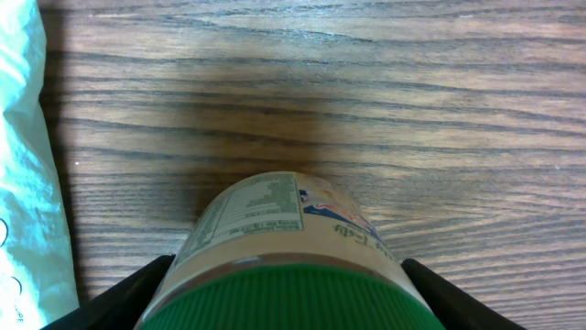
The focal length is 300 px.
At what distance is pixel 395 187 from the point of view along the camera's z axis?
0.367ft

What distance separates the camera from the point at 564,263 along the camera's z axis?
12.3 cm

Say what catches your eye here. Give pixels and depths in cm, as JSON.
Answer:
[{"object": "printed label", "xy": [274, 228], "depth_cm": 7.1}]

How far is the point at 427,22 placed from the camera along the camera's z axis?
99 millimetres

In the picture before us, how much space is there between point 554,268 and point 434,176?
2.75 inches

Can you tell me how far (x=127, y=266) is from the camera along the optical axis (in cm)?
11.5

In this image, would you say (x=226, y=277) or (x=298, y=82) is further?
(x=298, y=82)

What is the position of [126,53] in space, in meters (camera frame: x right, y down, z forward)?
(-0.054, -0.036, 0.096)

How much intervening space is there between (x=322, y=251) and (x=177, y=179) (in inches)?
2.60

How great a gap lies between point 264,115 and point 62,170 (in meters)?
0.074

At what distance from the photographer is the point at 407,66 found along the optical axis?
0.334ft

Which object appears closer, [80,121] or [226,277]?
[226,277]

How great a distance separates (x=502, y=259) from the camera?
0.122 meters

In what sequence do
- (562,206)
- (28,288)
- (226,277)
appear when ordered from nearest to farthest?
(226,277) < (28,288) < (562,206)

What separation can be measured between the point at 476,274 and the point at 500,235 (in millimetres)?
19

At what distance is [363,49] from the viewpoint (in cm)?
10.0

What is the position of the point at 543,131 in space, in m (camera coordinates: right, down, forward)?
(0.094, -0.012, 0.109)

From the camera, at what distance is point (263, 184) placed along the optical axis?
98mm
